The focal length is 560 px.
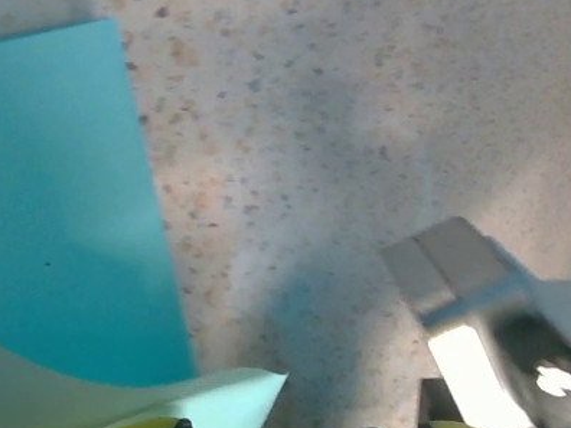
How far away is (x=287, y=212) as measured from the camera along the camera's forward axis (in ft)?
0.534

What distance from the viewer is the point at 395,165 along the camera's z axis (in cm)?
21.1

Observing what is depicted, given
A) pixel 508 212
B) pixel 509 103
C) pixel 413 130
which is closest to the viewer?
pixel 413 130

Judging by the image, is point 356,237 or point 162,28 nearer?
point 162,28

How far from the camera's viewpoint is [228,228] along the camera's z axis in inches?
5.69

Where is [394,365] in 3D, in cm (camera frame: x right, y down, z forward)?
(4.8, 6.6, 24.1)

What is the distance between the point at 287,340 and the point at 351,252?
0.133 feet

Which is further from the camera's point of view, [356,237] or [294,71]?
[356,237]

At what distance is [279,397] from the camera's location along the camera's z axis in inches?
6.88

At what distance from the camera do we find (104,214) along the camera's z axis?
0.114 metres

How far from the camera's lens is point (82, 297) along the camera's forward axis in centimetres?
11.3

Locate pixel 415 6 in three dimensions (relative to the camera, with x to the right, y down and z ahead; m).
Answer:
(0.047, -0.074, 0.203)

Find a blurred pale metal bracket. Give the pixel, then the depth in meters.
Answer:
[557,327], 0.105 meters

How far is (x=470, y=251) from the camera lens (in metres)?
0.128

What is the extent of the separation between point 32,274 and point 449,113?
0.189 m

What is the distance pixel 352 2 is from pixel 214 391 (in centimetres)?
12.7

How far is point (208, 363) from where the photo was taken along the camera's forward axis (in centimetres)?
14.6
